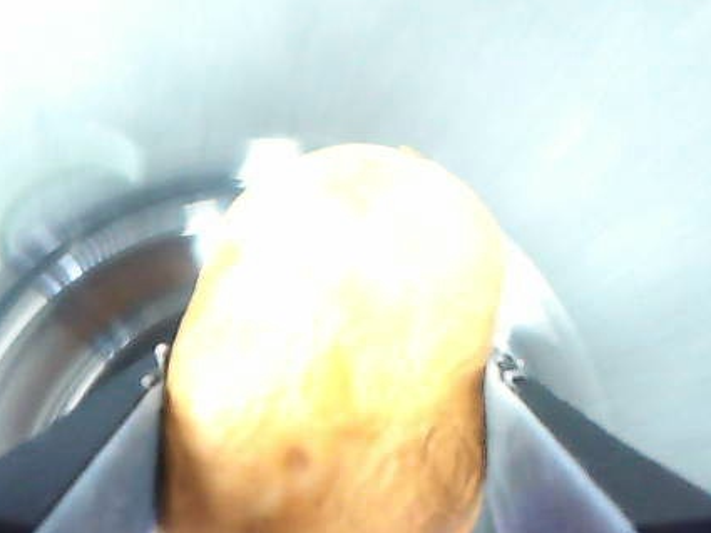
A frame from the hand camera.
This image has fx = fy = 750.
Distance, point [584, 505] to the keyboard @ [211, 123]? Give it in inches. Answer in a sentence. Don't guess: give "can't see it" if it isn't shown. can't see it
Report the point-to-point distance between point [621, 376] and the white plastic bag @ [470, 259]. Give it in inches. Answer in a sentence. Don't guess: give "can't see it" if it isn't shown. can't see it
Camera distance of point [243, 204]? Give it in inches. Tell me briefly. Roughly 5.7 in.
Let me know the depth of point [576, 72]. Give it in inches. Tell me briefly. Estimated at 18.7 in.
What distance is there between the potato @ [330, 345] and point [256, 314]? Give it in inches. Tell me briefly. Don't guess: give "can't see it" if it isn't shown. approx 0.5 in
